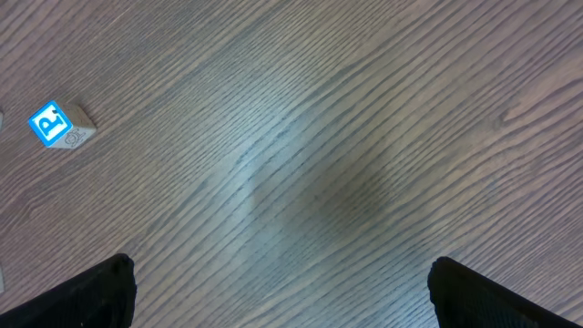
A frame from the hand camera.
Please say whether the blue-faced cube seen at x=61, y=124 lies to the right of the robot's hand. No
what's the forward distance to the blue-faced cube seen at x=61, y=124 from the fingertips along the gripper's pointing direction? 0.166 m
